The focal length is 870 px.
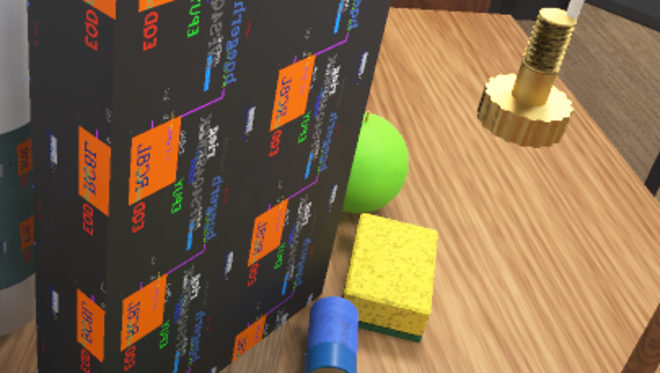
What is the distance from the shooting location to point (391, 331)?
0.61 metres

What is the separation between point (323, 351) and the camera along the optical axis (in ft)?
1.80

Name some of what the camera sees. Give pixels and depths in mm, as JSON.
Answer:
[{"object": "battery", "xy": [333, 347], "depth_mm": 550}, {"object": "sponge", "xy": [391, 276], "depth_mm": 616}]

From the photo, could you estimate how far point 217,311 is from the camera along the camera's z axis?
51.4 cm

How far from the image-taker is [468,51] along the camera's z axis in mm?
985

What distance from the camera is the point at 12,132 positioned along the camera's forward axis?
1.528 ft

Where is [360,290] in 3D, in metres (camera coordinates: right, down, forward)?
(0.021, 0.071, 0.599)

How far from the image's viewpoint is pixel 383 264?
62.4 cm

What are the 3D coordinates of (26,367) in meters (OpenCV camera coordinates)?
(-0.187, 0.112, 0.534)

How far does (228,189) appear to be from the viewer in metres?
0.45

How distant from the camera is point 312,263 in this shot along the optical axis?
58.9 cm
